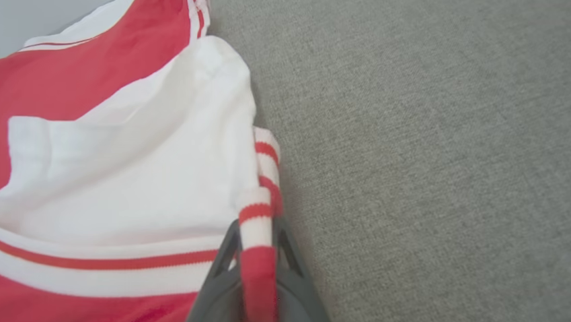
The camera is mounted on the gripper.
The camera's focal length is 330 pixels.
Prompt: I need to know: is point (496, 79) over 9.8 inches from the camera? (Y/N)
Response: N.

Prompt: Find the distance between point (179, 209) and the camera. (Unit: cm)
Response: Point (179, 209) sits about 12.7 centimeters away.

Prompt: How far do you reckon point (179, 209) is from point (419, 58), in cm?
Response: I'd say 12.0 centimeters.

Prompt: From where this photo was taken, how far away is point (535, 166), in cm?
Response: Its depth is about 10.7 centimeters.

